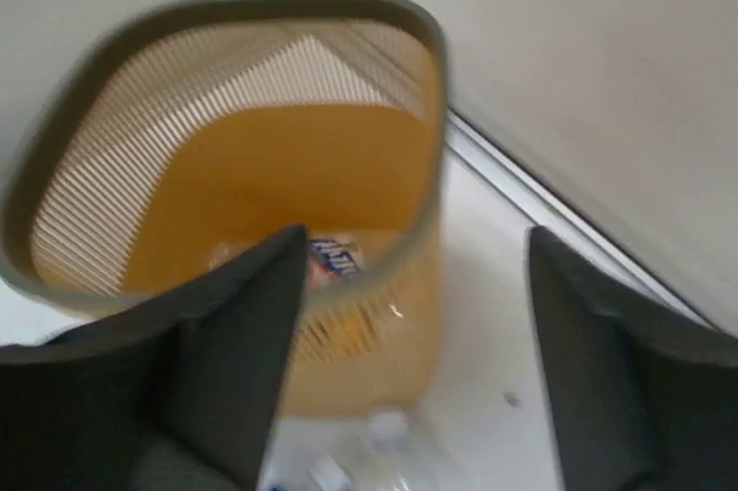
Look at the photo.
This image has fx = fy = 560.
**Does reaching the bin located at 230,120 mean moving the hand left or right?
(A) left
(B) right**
A

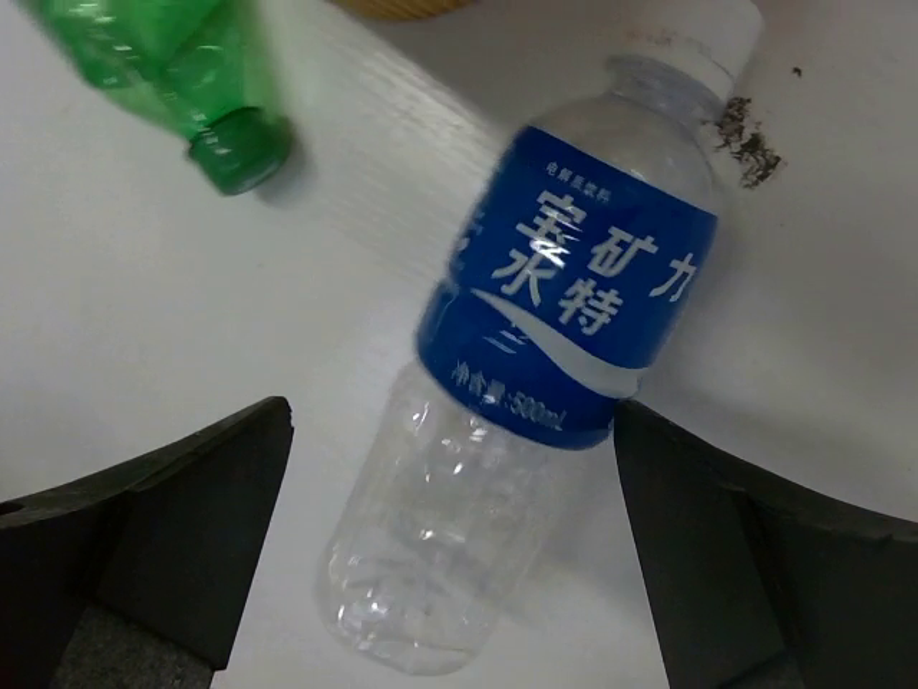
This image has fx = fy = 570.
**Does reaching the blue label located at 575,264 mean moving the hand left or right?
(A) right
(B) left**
A

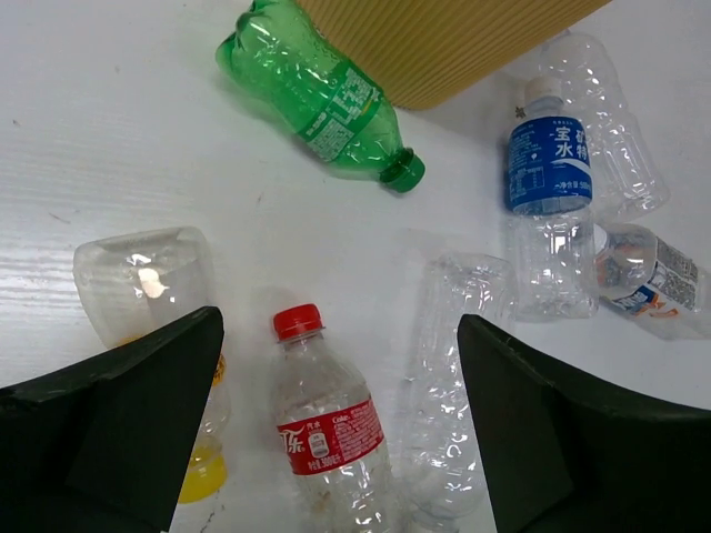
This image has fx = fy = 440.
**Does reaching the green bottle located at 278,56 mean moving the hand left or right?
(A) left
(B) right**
A

